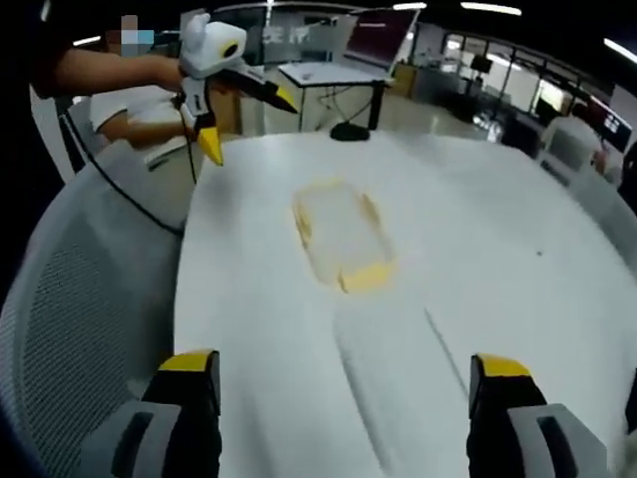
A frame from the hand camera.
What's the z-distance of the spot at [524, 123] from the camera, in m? about 2.804 m
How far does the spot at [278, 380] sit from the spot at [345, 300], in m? about 0.113 m
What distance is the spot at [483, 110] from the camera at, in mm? about 3574 mm
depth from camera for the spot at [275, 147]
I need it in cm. about 52.1 cm
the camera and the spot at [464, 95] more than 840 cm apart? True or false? false
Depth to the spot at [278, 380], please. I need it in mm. about 200 mm
